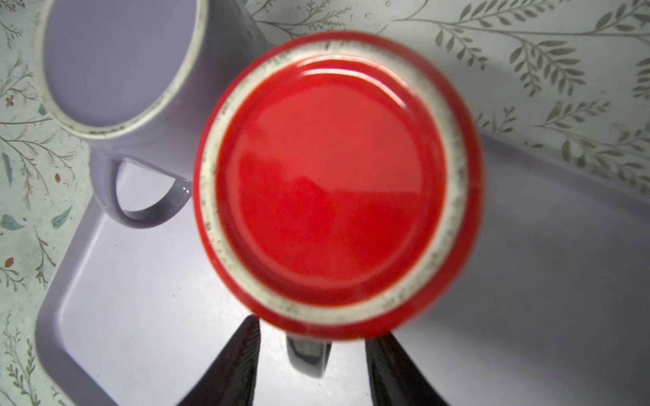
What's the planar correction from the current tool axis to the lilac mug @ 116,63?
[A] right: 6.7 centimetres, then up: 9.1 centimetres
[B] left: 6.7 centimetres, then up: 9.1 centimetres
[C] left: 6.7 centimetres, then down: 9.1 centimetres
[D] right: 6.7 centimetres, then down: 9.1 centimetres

B

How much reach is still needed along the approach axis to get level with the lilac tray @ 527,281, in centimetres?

2.5 centimetres

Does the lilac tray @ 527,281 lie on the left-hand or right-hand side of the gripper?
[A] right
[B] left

A

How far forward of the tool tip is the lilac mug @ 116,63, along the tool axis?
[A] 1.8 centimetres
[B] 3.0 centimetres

B

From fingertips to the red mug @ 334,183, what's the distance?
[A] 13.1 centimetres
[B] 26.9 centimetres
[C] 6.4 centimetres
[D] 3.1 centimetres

C

